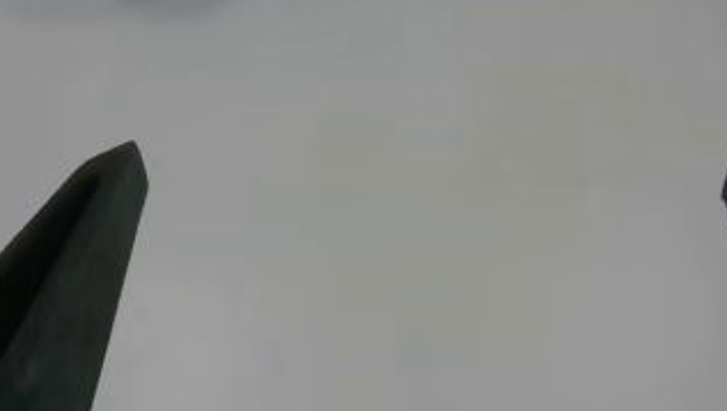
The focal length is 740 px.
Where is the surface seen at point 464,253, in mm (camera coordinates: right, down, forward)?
(41, 19, 300)

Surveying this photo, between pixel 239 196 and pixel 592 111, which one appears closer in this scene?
pixel 239 196

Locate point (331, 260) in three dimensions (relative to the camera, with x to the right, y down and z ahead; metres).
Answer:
(-0.013, 0.022, 0.298)

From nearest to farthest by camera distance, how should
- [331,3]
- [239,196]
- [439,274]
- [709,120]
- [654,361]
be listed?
[654,361], [439,274], [239,196], [709,120], [331,3]

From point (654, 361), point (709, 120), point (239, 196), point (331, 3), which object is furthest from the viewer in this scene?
point (331, 3)

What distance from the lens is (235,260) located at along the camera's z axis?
30.0 cm

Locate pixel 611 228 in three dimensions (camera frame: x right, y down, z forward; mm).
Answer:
(103, 10, 307)

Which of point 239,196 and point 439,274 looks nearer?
point 439,274

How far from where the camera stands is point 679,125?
1.165ft

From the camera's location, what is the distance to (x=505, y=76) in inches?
15.25

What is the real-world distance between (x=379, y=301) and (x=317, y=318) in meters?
0.024

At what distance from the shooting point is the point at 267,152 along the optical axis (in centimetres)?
34.7

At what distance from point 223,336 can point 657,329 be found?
159 mm

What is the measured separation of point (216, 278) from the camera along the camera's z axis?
29.3 cm

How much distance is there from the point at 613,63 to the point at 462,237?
0.157 m

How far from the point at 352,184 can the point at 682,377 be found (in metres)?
0.154

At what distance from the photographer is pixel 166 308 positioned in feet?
0.930

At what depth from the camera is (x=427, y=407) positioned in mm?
251

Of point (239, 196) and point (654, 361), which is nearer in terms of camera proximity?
point (654, 361)

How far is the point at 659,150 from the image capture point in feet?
1.124

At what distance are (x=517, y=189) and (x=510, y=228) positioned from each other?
25mm

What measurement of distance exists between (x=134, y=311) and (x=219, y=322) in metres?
0.034

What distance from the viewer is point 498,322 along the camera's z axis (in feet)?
0.900
